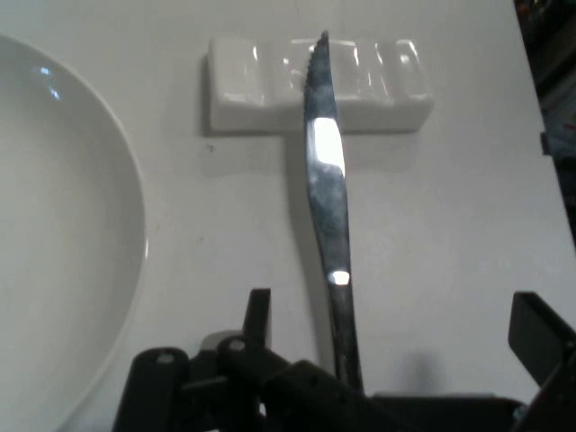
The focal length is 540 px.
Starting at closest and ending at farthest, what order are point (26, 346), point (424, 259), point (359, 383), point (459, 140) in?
point (26, 346) < point (359, 383) < point (424, 259) < point (459, 140)

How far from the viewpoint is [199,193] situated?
0.800 feet

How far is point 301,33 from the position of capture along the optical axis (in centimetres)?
28.3

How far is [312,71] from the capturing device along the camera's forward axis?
249mm

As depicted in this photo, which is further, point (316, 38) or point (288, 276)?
point (316, 38)

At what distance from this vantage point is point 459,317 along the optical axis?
0.806 feet

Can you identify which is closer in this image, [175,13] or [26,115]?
[26,115]

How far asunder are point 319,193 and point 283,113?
41 millimetres

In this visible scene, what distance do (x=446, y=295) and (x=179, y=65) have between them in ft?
0.546

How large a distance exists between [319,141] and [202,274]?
0.079 meters

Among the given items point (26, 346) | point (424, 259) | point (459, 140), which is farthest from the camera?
point (459, 140)

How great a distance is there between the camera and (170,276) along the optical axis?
229 mm

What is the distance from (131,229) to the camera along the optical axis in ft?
0.703

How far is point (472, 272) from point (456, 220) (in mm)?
26

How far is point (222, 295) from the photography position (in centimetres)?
23.0

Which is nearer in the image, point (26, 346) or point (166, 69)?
point (26, 346)

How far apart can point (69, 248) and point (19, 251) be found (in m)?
0.019

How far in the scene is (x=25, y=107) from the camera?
9.02 inches

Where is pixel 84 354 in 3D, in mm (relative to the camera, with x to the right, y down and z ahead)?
(-73, 50, 196)

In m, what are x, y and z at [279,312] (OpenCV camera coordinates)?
(-0.004, 0.042, 0.232)

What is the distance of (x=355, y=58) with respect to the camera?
25.9cm

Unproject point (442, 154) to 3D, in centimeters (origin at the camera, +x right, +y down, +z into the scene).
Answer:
(7.7, -3.1, 27.4)

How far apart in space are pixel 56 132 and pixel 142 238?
0.207ft
